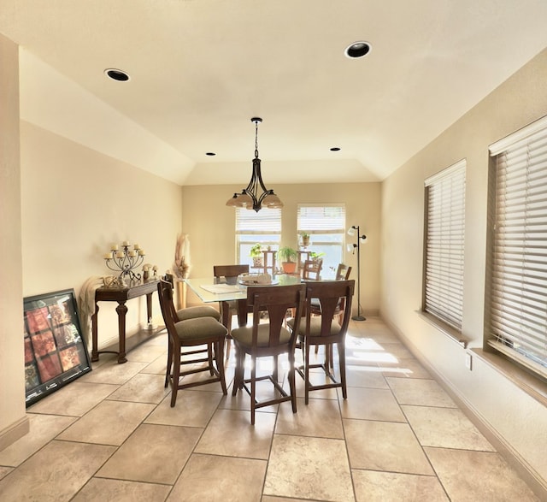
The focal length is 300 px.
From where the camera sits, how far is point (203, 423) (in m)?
2.27

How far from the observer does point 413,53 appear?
2.05 metres

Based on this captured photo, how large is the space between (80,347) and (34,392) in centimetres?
61

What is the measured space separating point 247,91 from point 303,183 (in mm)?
3063

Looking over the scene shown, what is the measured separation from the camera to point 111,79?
2.46 meters

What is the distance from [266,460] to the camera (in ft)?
6.19

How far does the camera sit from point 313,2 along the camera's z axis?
163cm

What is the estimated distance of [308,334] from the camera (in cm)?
257

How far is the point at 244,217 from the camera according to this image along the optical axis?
5828 millimetres

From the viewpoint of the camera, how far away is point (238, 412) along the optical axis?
2414mm

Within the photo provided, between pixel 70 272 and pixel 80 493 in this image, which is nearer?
pixel 80 493

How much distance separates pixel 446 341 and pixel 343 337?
0.97m

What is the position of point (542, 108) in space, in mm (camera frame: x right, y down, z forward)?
(1505, -799, 1697)

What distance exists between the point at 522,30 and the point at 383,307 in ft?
13.6

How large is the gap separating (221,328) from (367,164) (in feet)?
12.1

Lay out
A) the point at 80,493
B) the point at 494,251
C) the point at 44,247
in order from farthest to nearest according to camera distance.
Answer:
the point at 44,247
the point at 494,251
the point at 80,493

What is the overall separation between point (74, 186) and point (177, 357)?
2.14m

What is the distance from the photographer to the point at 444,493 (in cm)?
165

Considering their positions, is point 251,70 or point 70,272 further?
point 70,272

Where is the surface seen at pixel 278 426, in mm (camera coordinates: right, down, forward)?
(35, 1296, 2242)

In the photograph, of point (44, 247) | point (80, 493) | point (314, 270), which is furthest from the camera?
point (314, 270)

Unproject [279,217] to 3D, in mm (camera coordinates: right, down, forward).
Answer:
(121, -629, 5723)
